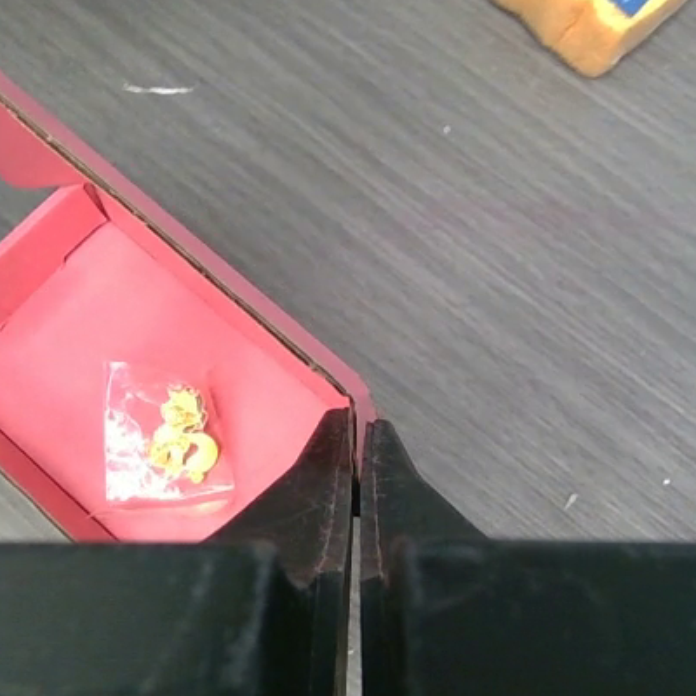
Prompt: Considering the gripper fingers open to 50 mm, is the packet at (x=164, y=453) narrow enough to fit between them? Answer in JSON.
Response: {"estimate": true}

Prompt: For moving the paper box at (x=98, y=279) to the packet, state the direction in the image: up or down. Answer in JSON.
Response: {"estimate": "down"}

